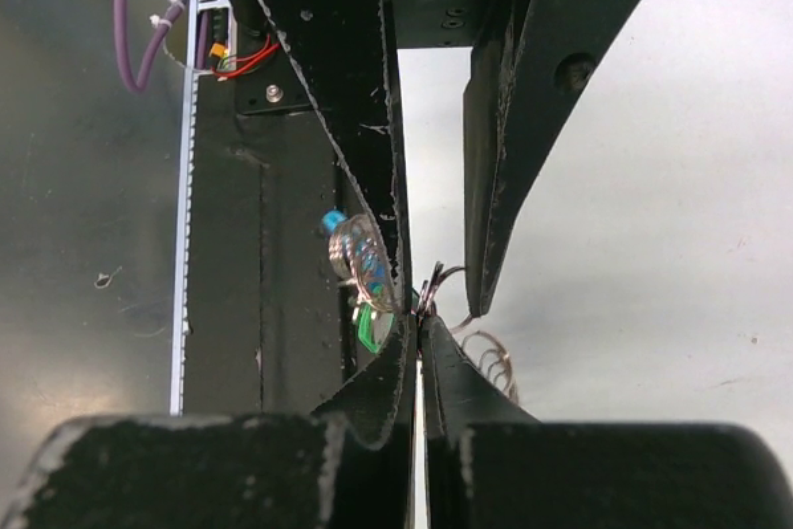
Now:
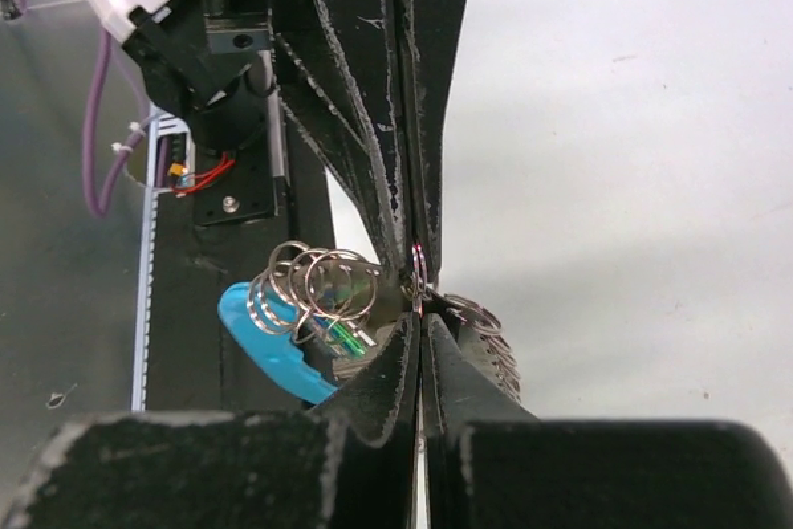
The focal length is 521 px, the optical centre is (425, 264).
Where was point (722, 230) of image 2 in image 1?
out of view
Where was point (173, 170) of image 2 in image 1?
[214, 50]
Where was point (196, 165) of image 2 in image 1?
[238, 46]
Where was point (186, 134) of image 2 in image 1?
[227, 10]
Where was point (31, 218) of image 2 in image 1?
[70, 92]
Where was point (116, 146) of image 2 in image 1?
[154, 19]
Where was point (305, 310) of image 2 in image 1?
moved
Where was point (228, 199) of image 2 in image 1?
[272, 88]
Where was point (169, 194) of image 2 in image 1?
[209, 77]
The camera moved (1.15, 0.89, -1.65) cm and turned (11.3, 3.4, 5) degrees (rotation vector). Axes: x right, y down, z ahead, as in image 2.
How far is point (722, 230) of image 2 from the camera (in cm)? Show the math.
In image 1: out of view, so can't triangulate
Depth by eye ~ 42.6 cm
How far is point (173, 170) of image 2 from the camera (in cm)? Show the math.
In image 1: (214, 50)
Lens distortion: small
Corrected for the turn = (214, 50) rotated by (-11.3, -3.4, -5) degrees = (177, 178)
Parallax in y = 178 - 170 = 8 px, too small to triangulate
Depth by eye ~ 48.2 cm
